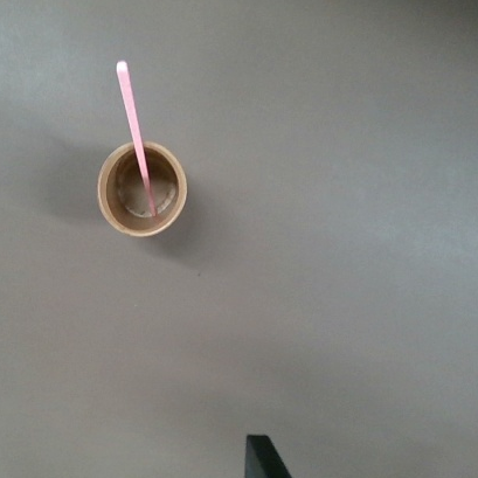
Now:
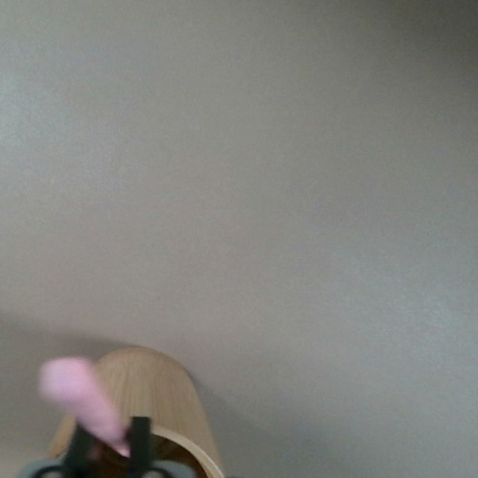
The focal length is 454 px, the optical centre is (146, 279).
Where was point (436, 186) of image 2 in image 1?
[309, 37]
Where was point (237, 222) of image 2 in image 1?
[194, 72]
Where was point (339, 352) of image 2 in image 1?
[259, 144]
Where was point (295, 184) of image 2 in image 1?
[225, 45]
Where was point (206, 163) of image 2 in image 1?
[173, 38]
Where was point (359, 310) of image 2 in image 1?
[269, 118]
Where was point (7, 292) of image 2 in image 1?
[68, 127]
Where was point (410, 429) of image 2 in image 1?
[305, 187]
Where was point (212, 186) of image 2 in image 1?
[177, 52]
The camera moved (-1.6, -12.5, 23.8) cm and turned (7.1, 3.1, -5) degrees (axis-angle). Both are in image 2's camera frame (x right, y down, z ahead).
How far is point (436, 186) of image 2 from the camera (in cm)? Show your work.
In image 1: (309, 37)
Lens distortion: small
Corrected for the turn = (309, 37) rotated by (-7.1, -3.1, 5) degrees = (291, 121)
Disparity in x = 291 − 436 = -145 px
Pixels from centre = 291 − 146 = 145 px
Depth = (focal length × move right − pixels from centre × move ahead) ÷ disparity = (454 × (-1.6) − 145 × 23.8) ÷ (-145) = (-726.4 − 3451) ÷ (-145) = -4177.4 ÷ (-145) = 28.8 cm
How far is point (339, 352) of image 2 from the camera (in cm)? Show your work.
In image 1: (259, 144)
Lens distortion: small
Corrected for the turn = (259, 144) rotated by (-7.1, -3.1, 5) degrees = (239, 213)
Disparity in y = 213 − 352 = -139 px
Pixels from centre = 213 − 279 = -66 px
Depth = (focal length × move down − pixels from centre × move ahead) ÷ disparity = (454 × (-12.5) − (-66) × 23.8) ÷ (-139) = (-5675 − (-1570.8)) ÷ (-139) = -4104.2 ÷ (-139) = 29.5 cm
